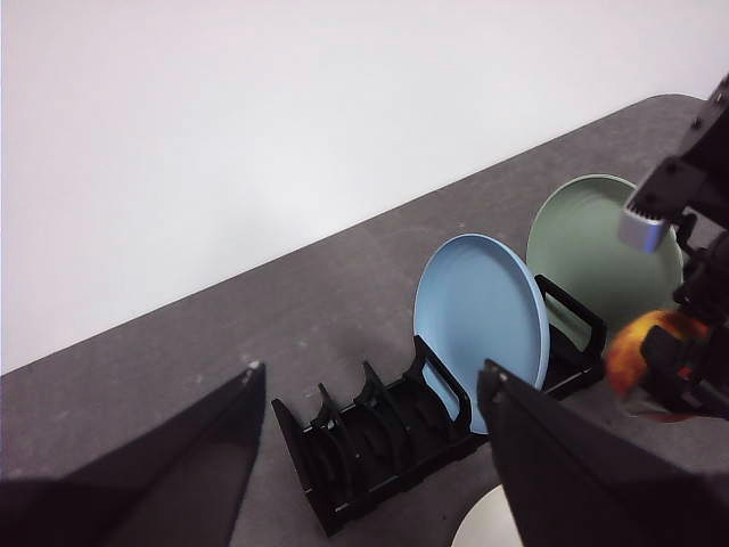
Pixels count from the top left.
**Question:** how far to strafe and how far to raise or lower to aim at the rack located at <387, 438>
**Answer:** Right: 1.5 cm; down: 28.3 cm

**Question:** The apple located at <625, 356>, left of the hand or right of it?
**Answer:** Right

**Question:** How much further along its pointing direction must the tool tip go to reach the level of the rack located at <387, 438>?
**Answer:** 33.9 cm

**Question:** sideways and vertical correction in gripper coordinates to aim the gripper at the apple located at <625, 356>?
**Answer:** Right: 15.6 cm; down: 8.8 cm

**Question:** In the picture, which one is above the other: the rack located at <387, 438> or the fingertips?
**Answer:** The fingertips

